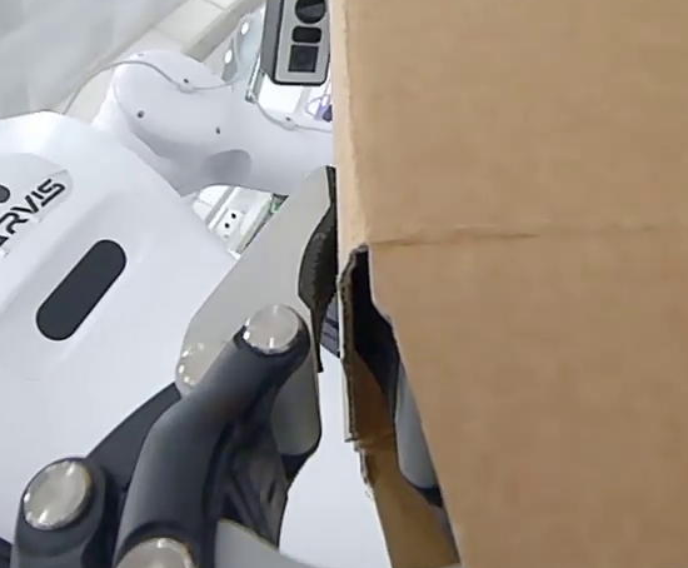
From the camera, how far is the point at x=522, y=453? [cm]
Maybe 6.8 cm.
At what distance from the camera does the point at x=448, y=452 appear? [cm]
Approximately 6.8 cm.
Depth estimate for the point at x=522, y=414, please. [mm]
Maybe 69 mm.
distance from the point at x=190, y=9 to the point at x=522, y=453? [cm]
About 725.1 cm.
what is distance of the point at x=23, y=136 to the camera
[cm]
The point at x=23, y=136 sits about 39.0 cm away.
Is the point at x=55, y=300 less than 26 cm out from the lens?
No
